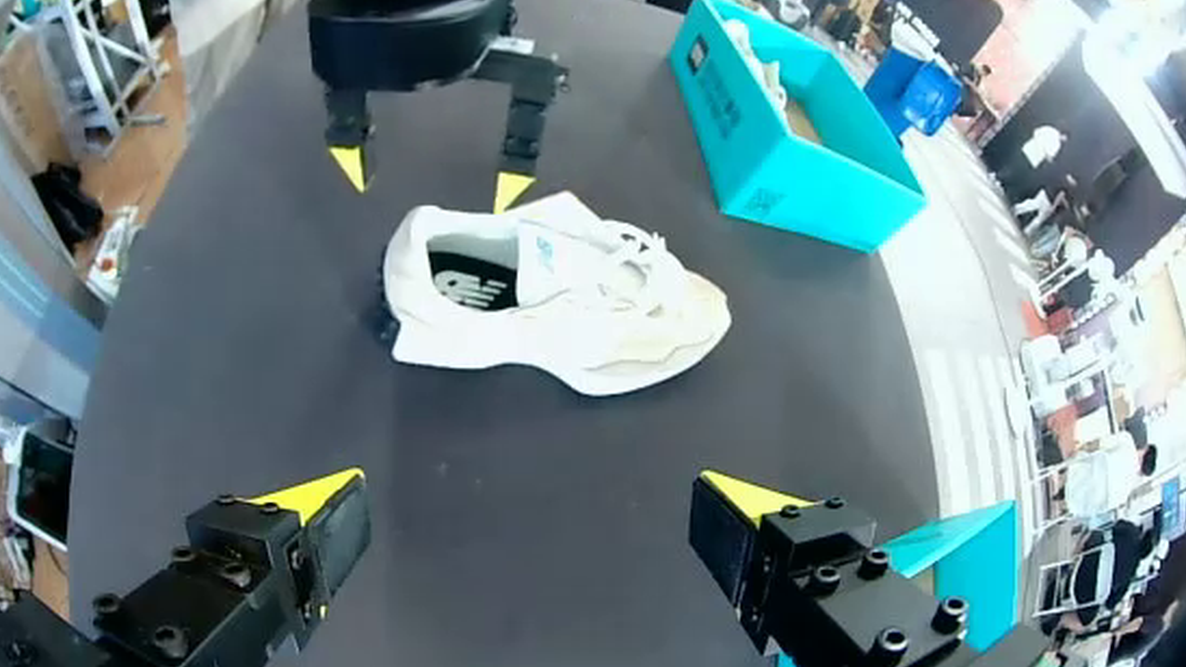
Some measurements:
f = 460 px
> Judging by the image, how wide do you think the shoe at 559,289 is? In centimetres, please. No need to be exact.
13 centimetres
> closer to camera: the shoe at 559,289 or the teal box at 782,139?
the shoe
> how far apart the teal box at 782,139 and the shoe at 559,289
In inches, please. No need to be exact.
12 inches
